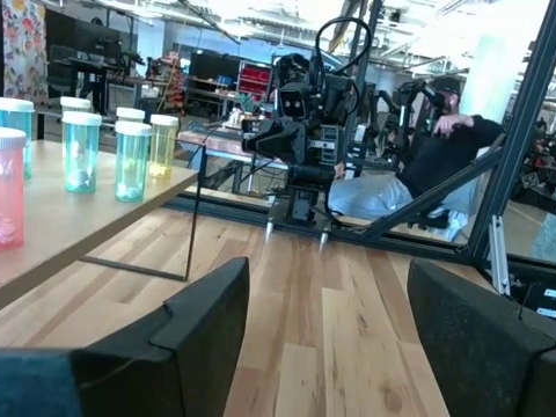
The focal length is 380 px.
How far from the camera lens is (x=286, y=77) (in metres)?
0.62

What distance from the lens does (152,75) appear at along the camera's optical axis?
4.91 meters

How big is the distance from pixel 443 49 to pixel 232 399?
455.1 cm

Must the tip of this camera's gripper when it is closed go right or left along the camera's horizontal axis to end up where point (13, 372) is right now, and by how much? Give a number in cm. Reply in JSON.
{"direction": "left", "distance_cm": 4.1}

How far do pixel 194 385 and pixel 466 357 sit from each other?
2.16 inches

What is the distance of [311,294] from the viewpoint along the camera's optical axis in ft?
1.68

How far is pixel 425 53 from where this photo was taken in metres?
4.07

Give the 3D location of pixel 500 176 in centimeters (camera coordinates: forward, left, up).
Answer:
(66.3, -41.1, 5.9)

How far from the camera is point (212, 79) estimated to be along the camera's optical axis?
4623 millimetres

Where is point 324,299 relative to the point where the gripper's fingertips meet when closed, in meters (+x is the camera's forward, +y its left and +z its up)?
(0.398, -0.047, -0.104)

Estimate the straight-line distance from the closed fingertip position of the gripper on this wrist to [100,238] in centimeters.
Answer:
19.9

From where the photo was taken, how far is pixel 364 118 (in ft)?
2.00

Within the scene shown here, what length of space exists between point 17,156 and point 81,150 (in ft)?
0.37

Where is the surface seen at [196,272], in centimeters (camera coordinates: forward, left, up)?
(51.8, 11.0, -8.7)

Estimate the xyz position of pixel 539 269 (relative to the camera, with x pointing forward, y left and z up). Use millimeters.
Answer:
(709, -521, -121)

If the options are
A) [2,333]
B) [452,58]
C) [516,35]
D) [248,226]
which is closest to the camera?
[2,333]

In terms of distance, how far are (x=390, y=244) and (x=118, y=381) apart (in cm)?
72.5

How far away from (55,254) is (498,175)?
0.70 m

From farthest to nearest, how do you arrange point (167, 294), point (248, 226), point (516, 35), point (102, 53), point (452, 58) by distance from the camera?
point (102, 53) > point (452, 58) > point (516, 35) > point (248, 226) > point (167, 294)

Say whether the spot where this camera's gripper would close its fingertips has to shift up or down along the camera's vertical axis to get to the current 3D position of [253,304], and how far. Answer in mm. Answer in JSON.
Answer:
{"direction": "down", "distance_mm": 98}

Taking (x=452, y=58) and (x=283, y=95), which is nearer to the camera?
(x=283, y=95)

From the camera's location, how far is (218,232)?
2.192 feet

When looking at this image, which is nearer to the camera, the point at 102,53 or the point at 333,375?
the point at 333,375

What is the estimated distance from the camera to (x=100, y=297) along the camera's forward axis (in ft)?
1.41

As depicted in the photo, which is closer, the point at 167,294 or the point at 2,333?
the point at 2,333

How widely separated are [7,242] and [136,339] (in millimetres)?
192

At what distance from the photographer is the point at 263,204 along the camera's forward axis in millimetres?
850
